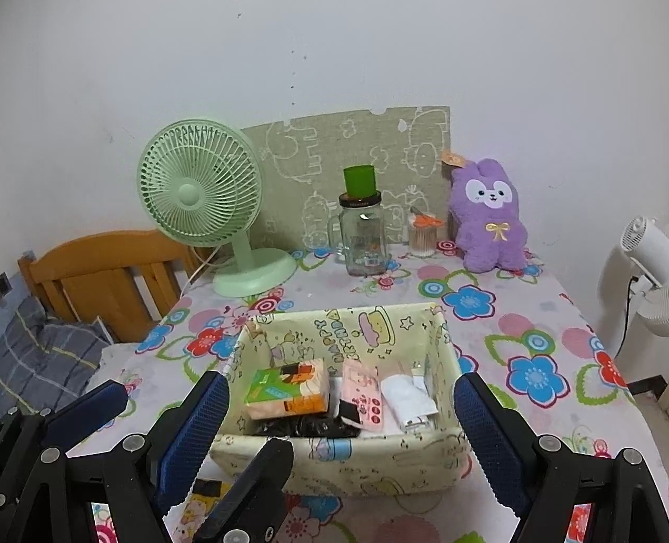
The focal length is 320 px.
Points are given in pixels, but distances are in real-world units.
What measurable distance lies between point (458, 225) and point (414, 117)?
226 mm

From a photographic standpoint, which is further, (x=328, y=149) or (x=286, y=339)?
(x=328, y=149)

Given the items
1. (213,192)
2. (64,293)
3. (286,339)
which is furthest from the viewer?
(64,293)

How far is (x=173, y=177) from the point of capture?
43.1 cm

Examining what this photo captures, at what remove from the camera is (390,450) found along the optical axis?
0.181m

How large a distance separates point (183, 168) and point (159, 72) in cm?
37.1

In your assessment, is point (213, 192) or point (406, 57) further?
point (406, 57)

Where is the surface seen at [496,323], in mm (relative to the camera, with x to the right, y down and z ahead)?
(223, 69, 404)

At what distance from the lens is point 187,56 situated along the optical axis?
1.755ft

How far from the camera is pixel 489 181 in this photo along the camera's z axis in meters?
0.534

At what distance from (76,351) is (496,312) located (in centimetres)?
107.4

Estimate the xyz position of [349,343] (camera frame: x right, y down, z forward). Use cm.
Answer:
(1.6, 7.4, 32.8)

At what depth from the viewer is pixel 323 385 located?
0.264m

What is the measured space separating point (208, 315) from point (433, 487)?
0.449 meters

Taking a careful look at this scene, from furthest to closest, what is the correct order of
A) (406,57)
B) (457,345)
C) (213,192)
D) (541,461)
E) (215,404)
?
(406,57) → (213,192) → (457,345) → (215,404) → (541,461)

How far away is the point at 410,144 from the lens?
23.27 inches

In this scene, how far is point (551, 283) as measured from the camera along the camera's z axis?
463 mm

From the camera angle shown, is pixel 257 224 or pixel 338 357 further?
pixel 257 224

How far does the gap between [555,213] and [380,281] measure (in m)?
0.446

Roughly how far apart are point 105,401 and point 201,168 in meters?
0.378

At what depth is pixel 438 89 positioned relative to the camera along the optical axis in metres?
0.530

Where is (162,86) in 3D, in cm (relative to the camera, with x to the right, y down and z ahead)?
(-38.8, -42.4, 57.0)

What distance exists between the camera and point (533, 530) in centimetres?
3.8
